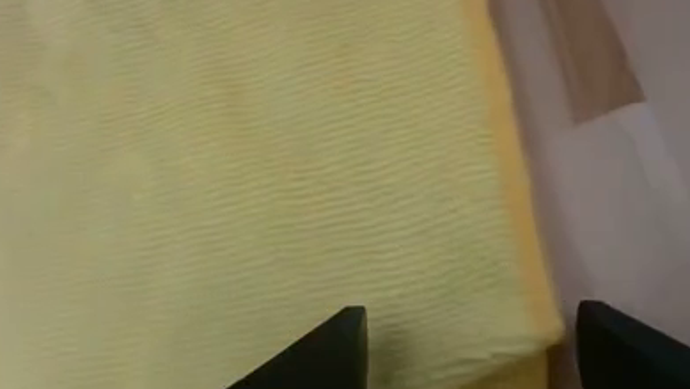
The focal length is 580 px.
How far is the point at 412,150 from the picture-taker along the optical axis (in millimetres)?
126

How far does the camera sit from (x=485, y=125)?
0.403 ft

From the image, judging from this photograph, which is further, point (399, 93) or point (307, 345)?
point (399, 93)

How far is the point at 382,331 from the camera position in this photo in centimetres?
11.5

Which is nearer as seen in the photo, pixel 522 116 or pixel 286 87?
pixel 522 116

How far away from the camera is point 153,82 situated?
16.0cm

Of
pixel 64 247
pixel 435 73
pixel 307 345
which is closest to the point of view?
pixel 307 345

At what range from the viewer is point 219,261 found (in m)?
0.134

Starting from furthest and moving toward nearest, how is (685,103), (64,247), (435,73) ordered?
1. (64,247)
2. (435,73)
3. (685,103)

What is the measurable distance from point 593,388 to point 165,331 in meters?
0.094

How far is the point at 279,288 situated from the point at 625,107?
83 millimetres

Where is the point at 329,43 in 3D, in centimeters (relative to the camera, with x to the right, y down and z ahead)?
(-0.3, -3.7, 14.4)

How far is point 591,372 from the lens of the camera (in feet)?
0.299

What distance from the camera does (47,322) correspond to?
0.488 feet

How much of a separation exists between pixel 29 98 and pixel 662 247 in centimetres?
16.9

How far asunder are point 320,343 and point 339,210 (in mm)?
46

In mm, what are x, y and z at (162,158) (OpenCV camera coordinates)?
(-45, -9, 151)

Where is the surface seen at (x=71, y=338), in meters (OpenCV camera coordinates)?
(-0.065, 0.035, 0.144)

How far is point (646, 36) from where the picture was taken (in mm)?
118

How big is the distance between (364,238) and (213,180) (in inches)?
1.65

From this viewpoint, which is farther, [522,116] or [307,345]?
[522,116]

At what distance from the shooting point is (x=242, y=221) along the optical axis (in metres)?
0.135
